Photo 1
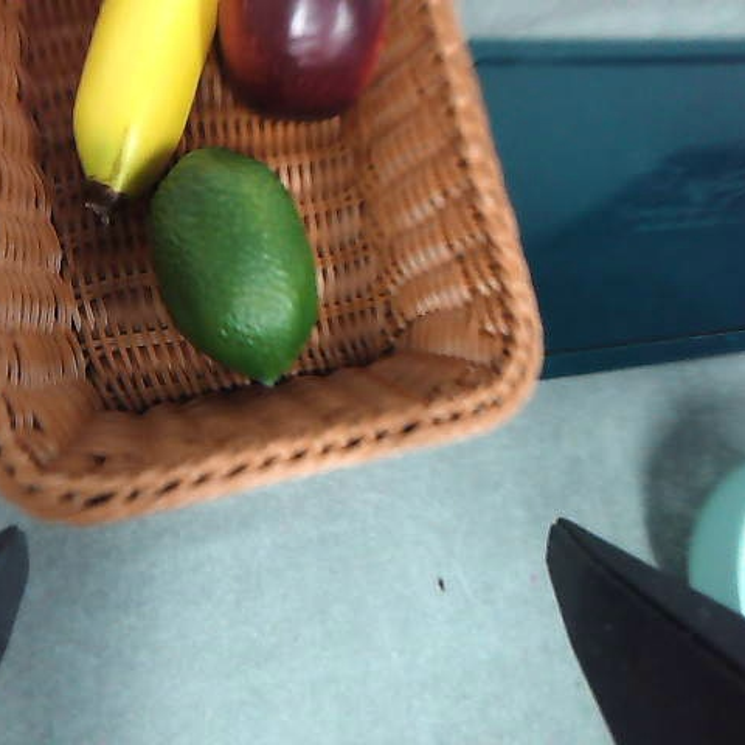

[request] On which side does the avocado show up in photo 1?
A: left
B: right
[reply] A
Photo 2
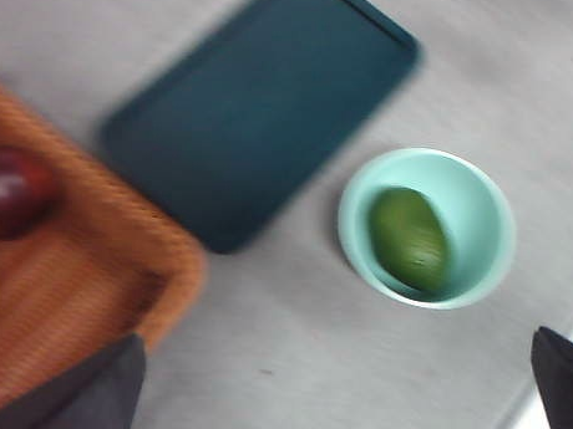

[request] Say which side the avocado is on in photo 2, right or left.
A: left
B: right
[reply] B
